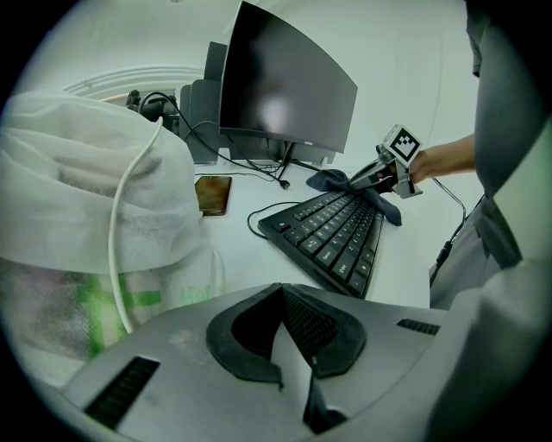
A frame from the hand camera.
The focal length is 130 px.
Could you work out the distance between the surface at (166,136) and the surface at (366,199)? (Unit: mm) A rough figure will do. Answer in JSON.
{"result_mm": 378}

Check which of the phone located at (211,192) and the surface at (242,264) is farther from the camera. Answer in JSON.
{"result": "phone located at (211,192)"}

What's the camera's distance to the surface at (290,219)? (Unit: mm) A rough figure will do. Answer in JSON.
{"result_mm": 157}

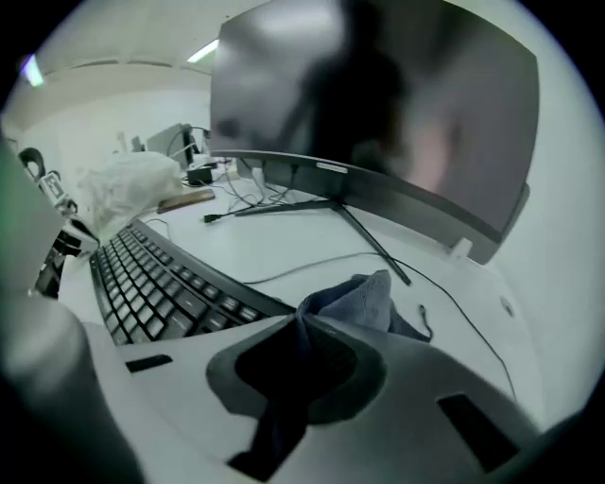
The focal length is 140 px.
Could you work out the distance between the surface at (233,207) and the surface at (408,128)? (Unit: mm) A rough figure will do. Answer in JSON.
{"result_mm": 346}

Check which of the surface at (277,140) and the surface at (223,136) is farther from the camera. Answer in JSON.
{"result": "surface at (223,136)"}

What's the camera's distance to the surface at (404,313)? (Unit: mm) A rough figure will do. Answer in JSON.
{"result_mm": 143}

